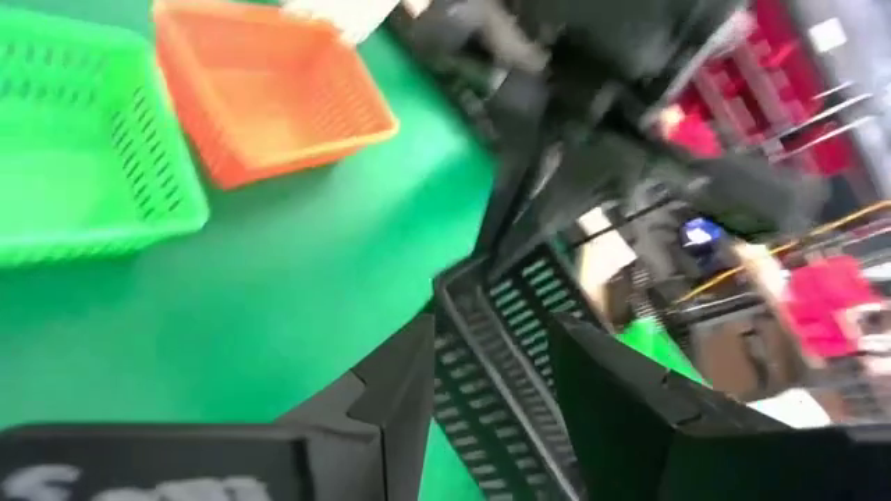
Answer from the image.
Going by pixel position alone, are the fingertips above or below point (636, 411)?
The fingertips appear above point (636, 411) in the camera image.
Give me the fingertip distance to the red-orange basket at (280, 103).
Looks like 34.9 centimeters.
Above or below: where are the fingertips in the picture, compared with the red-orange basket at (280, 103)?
In the picture, the fingertips are below the red-orange basket at (280, 103).
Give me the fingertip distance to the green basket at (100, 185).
Looks like 26.4 centimeters.
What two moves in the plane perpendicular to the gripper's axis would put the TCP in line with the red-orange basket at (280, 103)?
It's 15.5 centimeters to the left and 4.1 centimeters up in the gripper's frame.
